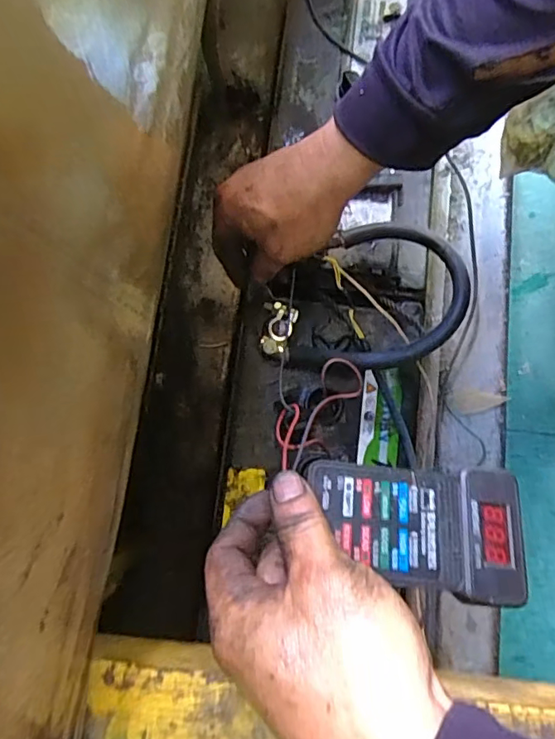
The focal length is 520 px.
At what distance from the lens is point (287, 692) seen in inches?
7.64

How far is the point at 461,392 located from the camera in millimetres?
522

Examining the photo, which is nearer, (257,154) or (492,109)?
(492,109)

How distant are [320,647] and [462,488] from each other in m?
0.126

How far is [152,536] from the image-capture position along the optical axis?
501mm

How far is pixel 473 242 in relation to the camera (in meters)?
0.543

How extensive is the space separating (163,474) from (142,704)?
0.265 meters

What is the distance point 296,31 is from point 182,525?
0.521 meters

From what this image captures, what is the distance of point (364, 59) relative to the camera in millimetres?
516

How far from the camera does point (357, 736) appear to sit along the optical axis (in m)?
0.178

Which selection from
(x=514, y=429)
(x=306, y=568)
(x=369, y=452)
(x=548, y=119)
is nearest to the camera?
(x=306, y=568)

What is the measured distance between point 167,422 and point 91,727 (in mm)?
290

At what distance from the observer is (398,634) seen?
200 mm

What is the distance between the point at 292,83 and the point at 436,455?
40.7cm

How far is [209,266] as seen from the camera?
55.2cm

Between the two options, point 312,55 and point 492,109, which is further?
point 312,55

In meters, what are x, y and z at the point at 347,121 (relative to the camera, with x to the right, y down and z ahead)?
(0.041, -0.146, 0.292)

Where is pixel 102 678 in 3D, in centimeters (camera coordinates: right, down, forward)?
(-8.5, 15.0, 27.0)

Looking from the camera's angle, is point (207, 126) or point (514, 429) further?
point (207, 126)

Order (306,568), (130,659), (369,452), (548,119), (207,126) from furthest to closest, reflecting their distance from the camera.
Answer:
(207,126)
(369,452)
(548,119)
(130,659)
(306,568)

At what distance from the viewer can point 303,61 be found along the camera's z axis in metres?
0.517

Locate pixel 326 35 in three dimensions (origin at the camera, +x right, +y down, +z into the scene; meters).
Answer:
(0.052, -0.355, 0.524)

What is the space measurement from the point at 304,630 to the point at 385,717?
3.9cm
